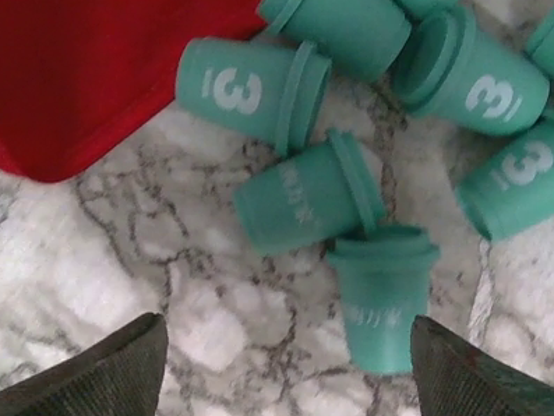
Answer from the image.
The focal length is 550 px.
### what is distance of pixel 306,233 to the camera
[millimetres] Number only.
166

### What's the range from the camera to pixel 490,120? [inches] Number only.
7.0

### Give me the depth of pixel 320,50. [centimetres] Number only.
17.6

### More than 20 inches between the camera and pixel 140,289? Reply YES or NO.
NO

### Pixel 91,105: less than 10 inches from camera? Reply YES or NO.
YES

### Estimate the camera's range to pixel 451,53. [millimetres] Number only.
167

